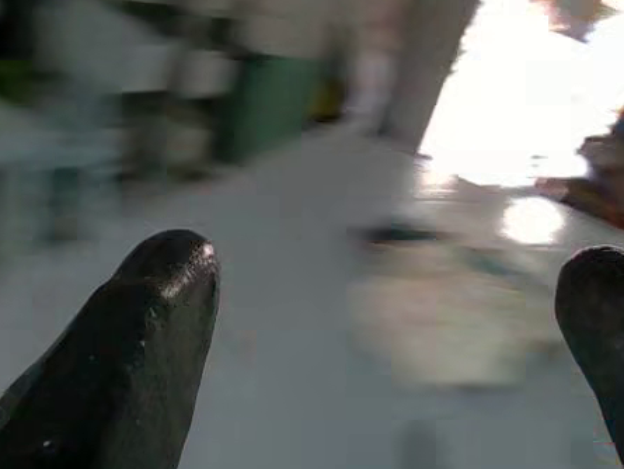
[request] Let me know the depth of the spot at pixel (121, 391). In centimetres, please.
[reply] 6.5 cm.
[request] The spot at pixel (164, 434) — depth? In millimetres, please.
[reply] 76 mm.
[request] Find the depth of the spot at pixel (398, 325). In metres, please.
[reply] 0.367 m.
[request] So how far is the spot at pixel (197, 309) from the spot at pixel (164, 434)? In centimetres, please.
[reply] 2.2 cm.
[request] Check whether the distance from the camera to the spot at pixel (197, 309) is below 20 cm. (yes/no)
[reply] Yes.
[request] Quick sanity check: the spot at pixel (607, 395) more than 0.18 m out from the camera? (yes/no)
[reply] No.
